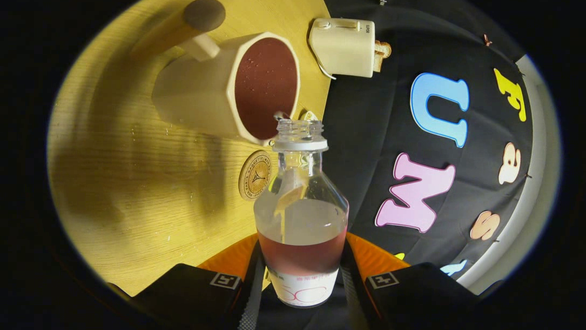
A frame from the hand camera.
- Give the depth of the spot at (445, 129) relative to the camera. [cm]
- 47.3 cm
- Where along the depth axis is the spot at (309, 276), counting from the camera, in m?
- 0.094 m
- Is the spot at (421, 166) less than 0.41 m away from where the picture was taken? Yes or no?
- No
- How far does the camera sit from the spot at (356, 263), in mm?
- 86 mm
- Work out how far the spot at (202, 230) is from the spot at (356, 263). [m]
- 0.195 m
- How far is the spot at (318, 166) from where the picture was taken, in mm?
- 96 mm
